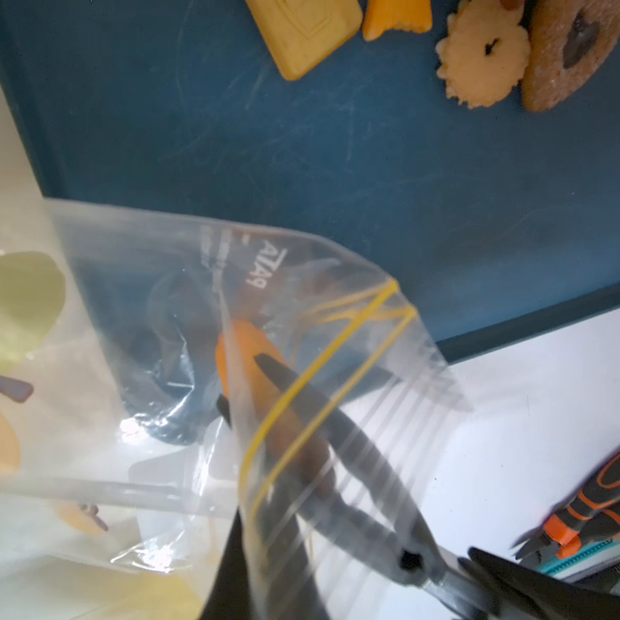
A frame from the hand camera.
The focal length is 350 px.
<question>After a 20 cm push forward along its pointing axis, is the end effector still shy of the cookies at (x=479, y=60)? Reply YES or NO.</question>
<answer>NO</answer>
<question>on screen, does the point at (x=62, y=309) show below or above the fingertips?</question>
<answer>Above</answer>
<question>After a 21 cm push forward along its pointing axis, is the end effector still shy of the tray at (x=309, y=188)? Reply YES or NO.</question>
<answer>NO</answer>
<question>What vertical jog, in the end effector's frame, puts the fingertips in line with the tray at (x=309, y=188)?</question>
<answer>Up: 6.3 cm</answer>
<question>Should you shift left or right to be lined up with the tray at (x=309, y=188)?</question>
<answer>Right</answer>
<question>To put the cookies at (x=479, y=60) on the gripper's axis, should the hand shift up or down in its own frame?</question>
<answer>Up</answer>
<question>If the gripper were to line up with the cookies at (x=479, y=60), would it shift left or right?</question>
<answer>Right</answer>
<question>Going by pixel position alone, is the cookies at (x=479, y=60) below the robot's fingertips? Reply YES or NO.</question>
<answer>NO</answer>
